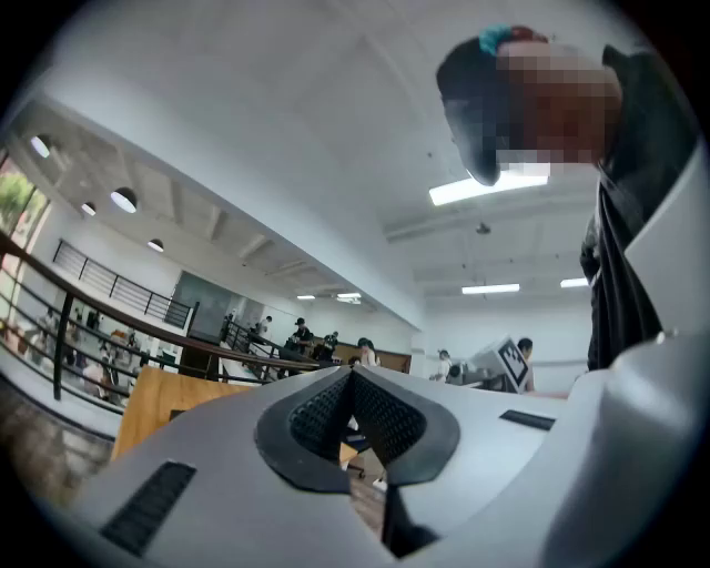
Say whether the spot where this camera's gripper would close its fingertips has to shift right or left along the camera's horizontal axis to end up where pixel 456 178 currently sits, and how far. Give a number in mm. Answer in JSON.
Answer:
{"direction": "right", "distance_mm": 1248}

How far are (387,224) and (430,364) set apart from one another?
133.11 inches

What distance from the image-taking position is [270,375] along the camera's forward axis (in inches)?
103.37

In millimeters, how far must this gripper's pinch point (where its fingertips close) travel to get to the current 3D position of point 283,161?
1998

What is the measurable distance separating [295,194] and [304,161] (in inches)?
19.51

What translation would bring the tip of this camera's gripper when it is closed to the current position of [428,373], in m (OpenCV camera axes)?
(1.842, 2.104, 3.467)

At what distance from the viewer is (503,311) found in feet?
10.421

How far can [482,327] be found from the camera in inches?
131.60

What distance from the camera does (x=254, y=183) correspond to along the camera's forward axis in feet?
3.964

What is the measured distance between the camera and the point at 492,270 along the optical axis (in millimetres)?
2732

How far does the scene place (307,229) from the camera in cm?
164.5

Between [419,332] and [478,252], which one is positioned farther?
[419,332]

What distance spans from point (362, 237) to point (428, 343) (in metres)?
3.212

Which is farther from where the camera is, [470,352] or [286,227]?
[470,352]

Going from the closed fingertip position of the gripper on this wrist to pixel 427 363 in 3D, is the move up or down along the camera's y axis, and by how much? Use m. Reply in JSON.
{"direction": "down", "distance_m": 1.893}

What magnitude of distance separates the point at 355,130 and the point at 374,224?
1.361 m

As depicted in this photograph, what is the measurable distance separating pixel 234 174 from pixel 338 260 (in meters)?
1.348

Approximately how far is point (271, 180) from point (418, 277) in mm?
3364

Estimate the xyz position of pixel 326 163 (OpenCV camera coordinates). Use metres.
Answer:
(-0.323, -1.537, 1.853)

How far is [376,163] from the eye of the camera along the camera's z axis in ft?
5.953

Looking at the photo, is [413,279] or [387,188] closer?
[387,188]

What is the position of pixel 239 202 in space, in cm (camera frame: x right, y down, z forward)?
(-89.7, -65.1, 110.7)

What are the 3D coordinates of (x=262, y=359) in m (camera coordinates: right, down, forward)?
(-0.788, 0.666, 1.299)

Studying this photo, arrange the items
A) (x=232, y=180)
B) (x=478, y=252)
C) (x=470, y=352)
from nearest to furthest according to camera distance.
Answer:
(x=232, y=180), (x=478, y=252), (x=470, y=352)

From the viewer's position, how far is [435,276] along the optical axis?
3455mm

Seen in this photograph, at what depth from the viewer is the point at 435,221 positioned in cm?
230.8

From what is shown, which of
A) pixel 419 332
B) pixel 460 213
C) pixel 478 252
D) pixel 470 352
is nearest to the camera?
pixel 460 213
